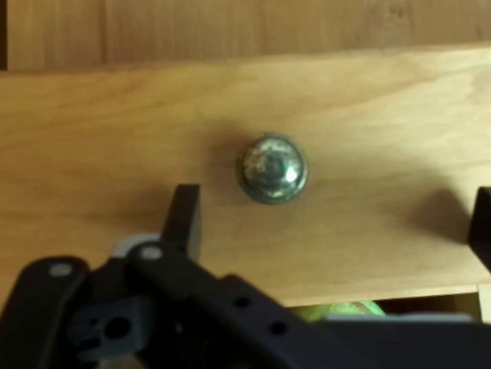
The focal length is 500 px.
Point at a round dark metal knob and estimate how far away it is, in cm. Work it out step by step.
Location: (271, 169)
Edge pixels: (248, 196), (297, 146)
Apparent span = √((297 - 248)² + (196 - 146)²) = 70 px
Actual span ≈ 2.2 cm
Depth = focal length · actual span / apparent span = 500 · 2.2 / 70 = 15.7 cm
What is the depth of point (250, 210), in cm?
16.9
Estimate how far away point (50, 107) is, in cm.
17.3
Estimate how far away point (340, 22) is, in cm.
39.5
